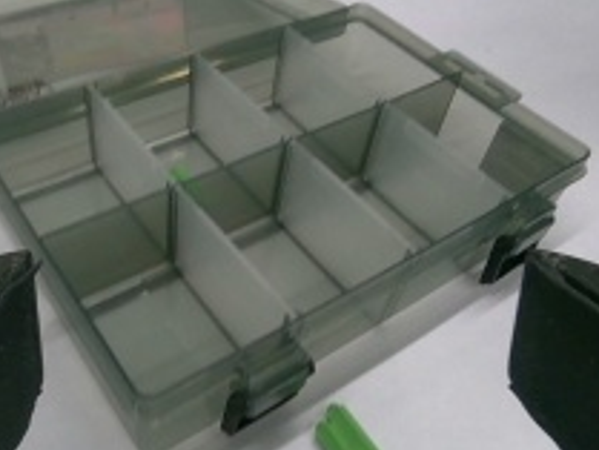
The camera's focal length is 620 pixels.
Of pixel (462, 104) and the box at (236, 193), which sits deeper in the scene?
pixel (462, 104)
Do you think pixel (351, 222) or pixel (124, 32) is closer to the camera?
pixel (351, 222)
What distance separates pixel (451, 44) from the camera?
37.8 centimetres
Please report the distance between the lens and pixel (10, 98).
25.4 centimetres
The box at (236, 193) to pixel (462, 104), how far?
11.6 centimetres
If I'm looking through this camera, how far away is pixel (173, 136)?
27.9 centimetres
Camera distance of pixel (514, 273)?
25.8 centimetres
